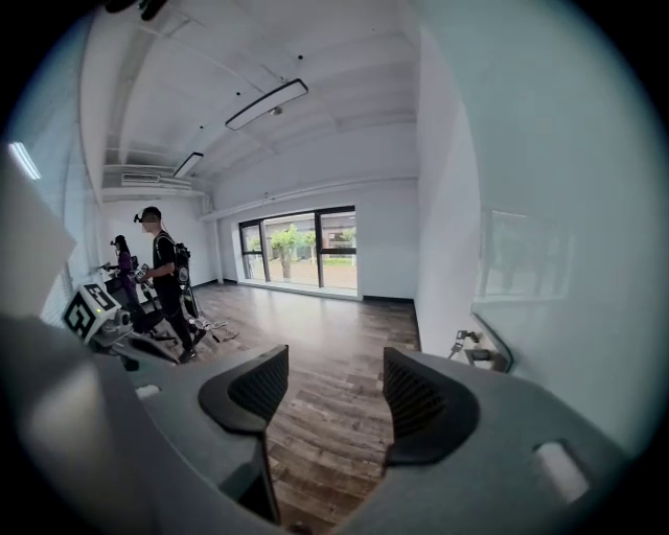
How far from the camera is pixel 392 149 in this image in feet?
7.285

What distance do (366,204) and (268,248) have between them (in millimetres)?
2855

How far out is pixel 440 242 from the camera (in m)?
1.107

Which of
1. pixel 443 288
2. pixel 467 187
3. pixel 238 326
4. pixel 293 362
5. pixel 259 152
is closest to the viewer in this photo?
pixel 467 187

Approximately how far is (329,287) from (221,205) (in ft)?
13.288

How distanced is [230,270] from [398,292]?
4503mm

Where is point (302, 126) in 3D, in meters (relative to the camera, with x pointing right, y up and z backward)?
(-0.652, 2.704, -2.417)

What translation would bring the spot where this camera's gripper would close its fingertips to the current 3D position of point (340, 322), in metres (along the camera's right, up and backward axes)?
(0.066, -0.800, -2.219)

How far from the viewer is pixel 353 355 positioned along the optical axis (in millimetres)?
1608

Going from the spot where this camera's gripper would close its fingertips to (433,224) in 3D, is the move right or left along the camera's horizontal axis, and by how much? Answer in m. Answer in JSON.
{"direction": "right", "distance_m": 0.939}

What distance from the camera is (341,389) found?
1.183m

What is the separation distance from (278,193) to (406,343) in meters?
3.301

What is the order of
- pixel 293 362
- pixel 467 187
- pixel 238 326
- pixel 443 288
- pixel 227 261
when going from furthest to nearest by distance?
pixel 227 261 > pixel 238 326 > pixel 293 362 > pixel 443 288 > pixel 467 187

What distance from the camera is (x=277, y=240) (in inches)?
154.94

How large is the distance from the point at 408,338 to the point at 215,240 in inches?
207.47

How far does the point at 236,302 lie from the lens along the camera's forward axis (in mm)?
2937

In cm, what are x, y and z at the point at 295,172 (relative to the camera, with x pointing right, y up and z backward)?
(-85.5, 195.6, -294.5)

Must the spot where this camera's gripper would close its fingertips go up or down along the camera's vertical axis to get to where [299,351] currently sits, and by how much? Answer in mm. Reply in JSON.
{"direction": "down", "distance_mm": 944}

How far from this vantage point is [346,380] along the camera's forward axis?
1274mm

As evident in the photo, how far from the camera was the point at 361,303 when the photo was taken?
2955 mm

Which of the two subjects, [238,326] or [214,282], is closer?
[238,326]

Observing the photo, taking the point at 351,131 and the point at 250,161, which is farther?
the point at 250,161

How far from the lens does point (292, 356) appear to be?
62.86 inches

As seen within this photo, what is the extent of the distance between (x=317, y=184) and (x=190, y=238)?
3.896m

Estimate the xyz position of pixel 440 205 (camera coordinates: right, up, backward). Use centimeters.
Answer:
(80.8, 47.6, -104.6)

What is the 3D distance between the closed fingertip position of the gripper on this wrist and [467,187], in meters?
0.838

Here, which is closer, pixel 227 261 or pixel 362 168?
pixel 362 168
